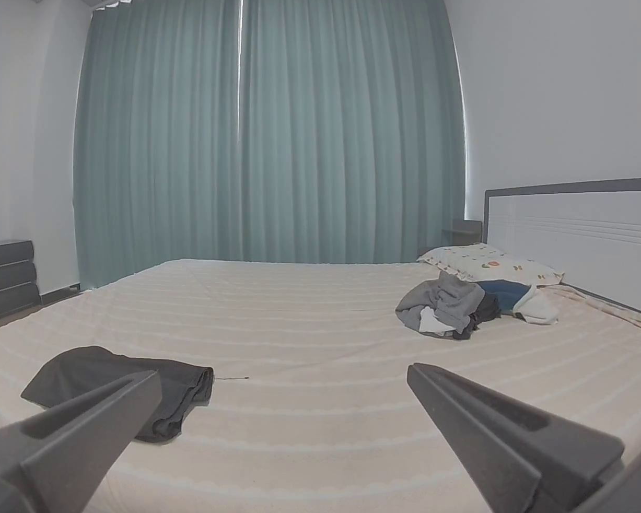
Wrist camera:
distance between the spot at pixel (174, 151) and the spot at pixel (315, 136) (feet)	4
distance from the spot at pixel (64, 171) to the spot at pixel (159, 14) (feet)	5
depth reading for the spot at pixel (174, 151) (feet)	6
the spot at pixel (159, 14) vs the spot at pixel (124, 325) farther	spot at pixel (159, 14)
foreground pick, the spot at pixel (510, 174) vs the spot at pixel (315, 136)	spot at pixel (510, 174)
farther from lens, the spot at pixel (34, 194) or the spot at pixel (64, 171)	spot at pixel (64, 171)
